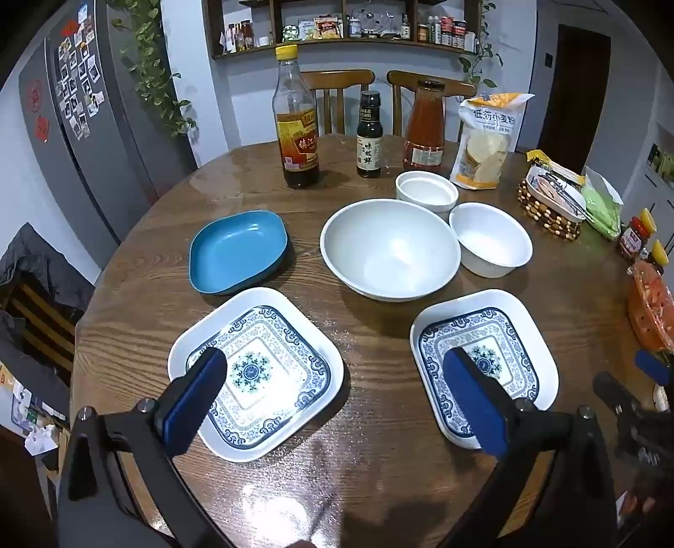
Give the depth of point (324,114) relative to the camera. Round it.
108 cm
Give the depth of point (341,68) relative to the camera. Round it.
97 cm
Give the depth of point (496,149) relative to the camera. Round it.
34 cm
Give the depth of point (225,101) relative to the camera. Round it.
101 cm
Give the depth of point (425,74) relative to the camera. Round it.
96 cm
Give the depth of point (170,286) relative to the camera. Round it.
29 cm
